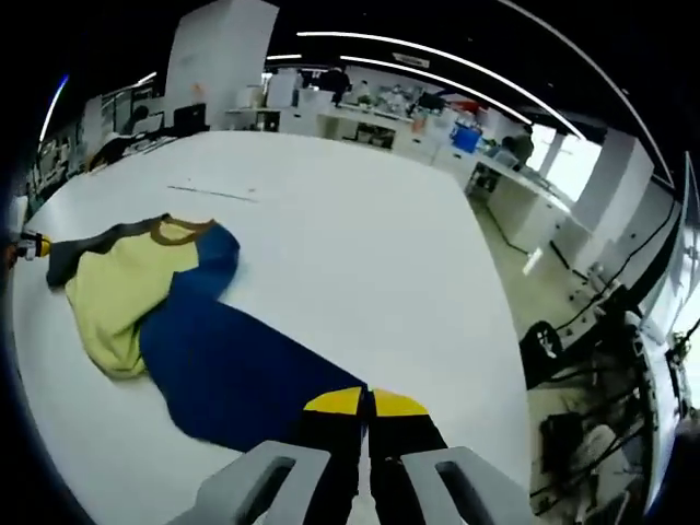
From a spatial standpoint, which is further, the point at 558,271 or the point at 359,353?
the point at 558,271

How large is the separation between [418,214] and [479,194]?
3.90 metres

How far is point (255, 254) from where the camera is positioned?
10.99 inches

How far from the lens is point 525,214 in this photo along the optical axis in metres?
2.05

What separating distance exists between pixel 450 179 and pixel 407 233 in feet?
1.72

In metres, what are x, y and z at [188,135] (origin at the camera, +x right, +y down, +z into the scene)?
(-0.879, -0.751, 0.748)

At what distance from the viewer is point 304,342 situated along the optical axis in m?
0.21

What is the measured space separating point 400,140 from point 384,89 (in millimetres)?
4255

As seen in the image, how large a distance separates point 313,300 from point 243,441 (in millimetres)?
161

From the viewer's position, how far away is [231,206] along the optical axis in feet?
1.14

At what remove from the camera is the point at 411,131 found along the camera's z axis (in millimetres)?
1790

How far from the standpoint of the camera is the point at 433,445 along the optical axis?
0.197 ft

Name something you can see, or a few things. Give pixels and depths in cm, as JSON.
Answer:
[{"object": "blue sleeve", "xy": [234, 366], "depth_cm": 16.7}]

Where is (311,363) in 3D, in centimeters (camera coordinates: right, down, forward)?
(-4.2, 6.7, 18.1)

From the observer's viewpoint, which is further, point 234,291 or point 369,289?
point 369,289

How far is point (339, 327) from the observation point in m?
0.23

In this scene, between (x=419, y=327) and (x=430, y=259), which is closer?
(x=419, y=327)

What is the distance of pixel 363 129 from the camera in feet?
13.43
